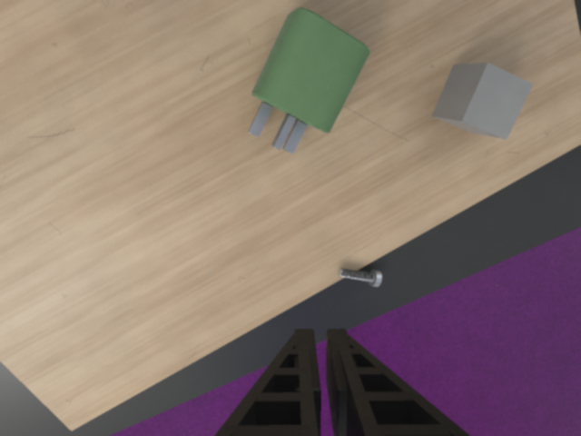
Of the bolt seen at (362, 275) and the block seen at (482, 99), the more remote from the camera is the bolt.
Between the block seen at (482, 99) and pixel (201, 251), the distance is 18.5 cm.
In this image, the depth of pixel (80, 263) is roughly 24.3 cm.
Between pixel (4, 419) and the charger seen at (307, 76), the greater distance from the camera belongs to pixel (4, 419).
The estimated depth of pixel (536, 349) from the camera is 122.8 cm.
